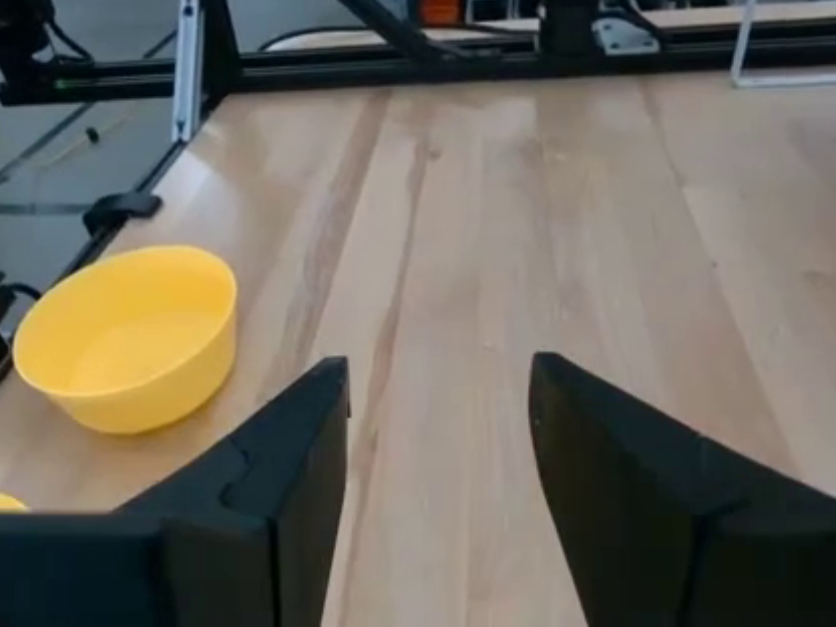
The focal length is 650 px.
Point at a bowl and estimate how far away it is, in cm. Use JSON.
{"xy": [123, 336], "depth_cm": 39.4}
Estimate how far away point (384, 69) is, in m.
0.671
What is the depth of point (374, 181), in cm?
52.4
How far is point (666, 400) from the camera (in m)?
0.320
